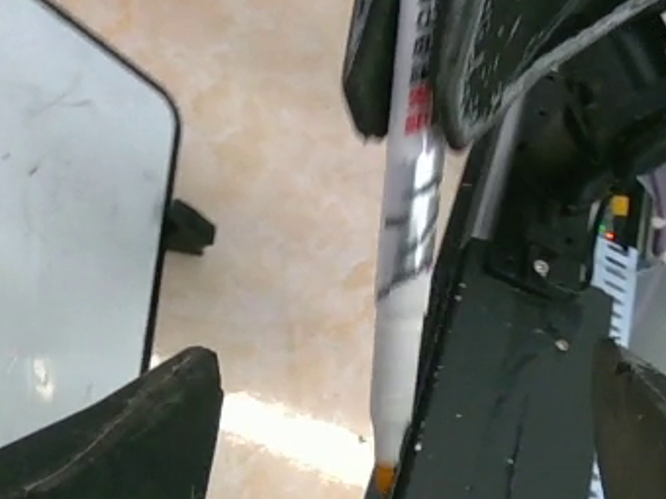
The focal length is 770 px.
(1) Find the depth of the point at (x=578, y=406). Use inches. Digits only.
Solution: 18.6
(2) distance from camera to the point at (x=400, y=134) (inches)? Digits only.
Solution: 5.1
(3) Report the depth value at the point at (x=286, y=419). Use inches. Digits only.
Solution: 16.3
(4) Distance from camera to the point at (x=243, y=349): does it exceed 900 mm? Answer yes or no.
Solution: No.
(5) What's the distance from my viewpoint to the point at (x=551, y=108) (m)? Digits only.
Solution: 0.565
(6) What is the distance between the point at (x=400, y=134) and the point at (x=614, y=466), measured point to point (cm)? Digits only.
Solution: 6.8
